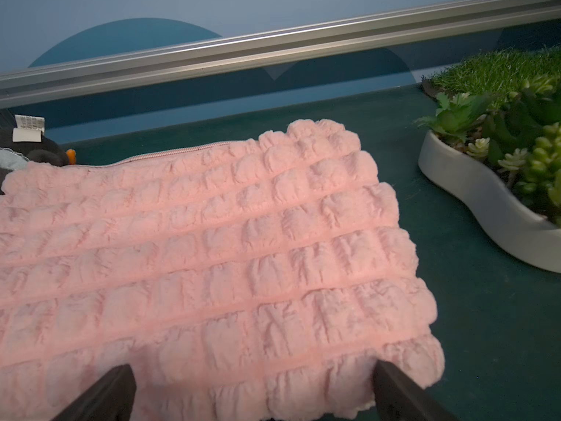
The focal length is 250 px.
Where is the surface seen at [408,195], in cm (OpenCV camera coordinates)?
(11.4, -1.2, 23.7)

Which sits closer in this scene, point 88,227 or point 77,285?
point 77,285

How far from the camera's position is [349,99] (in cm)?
36.4

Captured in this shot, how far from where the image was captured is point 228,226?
13.6 centimetres

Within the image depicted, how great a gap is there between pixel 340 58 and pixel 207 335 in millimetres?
390

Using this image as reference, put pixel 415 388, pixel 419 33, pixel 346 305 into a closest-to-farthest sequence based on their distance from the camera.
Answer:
pixel 415 388
pixel 346 305
pixel 419 33

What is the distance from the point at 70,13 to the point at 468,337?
18.90 inches

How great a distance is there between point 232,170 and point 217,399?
0.120 metres

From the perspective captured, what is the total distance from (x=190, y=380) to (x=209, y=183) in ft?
0.344

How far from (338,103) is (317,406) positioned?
0.344 m

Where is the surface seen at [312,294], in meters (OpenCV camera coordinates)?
(0.013, 0.035, 0.108)

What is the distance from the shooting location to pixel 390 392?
81 mm

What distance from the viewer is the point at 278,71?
362mm

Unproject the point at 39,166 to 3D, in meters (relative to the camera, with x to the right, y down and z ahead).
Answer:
(-0.191, -0.033, 0.177)

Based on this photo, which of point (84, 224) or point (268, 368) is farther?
point (84, 224)

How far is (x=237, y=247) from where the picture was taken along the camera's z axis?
0.417 feet

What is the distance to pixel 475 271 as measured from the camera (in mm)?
188

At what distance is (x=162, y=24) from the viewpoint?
307mm

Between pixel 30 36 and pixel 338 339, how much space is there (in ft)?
1.477

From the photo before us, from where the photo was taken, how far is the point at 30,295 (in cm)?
10.8

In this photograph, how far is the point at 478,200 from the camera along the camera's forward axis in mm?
211

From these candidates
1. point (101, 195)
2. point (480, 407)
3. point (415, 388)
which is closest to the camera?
point (415, 388)

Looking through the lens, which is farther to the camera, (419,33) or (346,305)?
(419,33)
